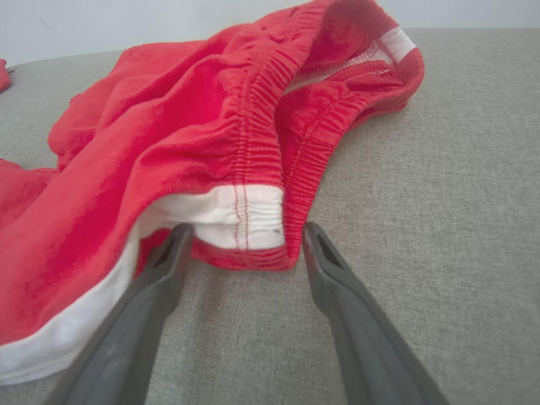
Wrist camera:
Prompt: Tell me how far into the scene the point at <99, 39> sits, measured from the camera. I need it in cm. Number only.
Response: 52.4

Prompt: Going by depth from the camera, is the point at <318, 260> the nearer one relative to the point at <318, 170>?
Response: Yes.

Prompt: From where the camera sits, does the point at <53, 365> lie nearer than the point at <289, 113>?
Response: Yes.

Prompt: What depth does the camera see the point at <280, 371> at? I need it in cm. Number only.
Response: 10.5

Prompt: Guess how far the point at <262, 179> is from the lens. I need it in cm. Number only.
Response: 9.8

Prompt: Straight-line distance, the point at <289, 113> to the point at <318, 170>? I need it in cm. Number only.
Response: 3.2

